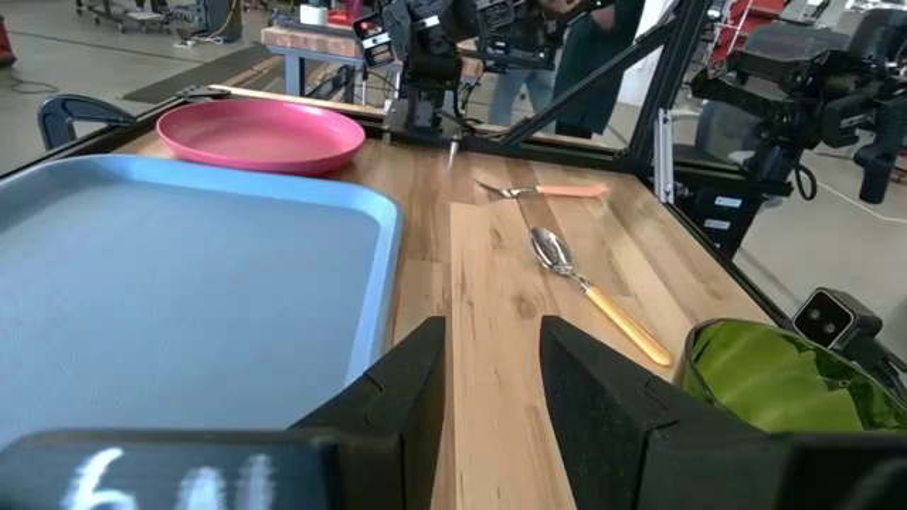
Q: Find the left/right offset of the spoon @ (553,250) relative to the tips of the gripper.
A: 8.8 centimeters right, roughly.
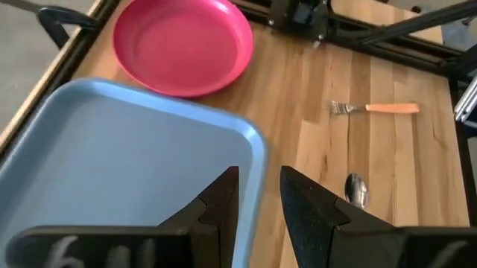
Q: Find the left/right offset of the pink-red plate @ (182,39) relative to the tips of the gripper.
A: 12.5 centimeters left, roughly.
